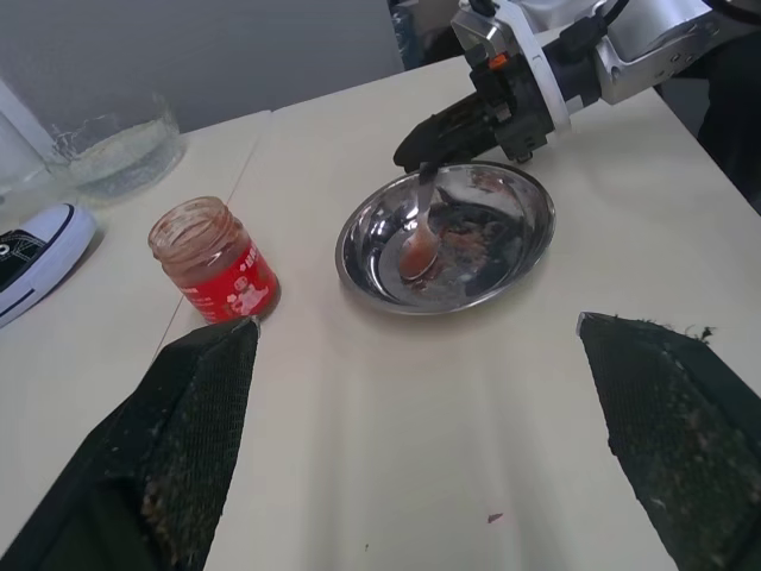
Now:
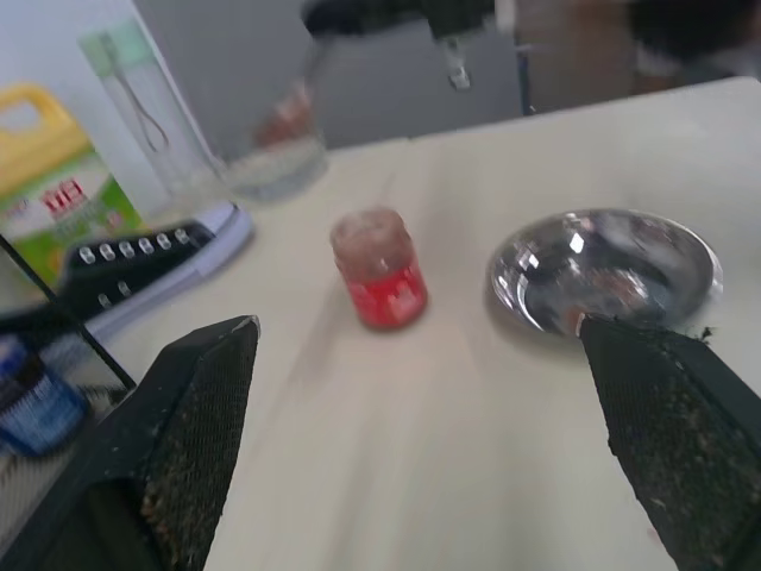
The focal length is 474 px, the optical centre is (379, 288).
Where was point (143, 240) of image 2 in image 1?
out of view
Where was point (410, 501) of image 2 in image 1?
[265, 515]
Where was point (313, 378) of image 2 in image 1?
hidden
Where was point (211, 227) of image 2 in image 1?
[42, 236]
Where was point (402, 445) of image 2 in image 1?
[257, 453]
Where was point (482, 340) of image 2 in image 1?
[336, 322]
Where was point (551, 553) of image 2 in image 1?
[404, 543]
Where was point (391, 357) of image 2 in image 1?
hidden
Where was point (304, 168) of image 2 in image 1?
[151, 155]
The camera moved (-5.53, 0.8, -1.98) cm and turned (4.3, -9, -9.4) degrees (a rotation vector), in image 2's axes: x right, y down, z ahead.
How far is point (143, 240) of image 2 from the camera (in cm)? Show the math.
Same point in image 1: out of view, so can't triangulate
Estimated depth ≈ 48.0 cm
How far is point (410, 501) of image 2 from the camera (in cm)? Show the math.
Same point in image 1: (265, 515)
Lens distortion: small
With the camera's turn undone = (265, 515) rotated by (-4.3, 9, 9.4) degrees = (300, 536)
Shift in x = 300 - 410 = -110 px
Pixels from centre = 300 - 379 = -79 px
Depth = (focal length × move right - pixels from centre × move ahead) / shift = (474 × (-5.53) - (-79) × (-1.98)) / (-110) = (-2621.22 - 156.42) / (-110) = -2777.64 / (-110) = 25.3 cm
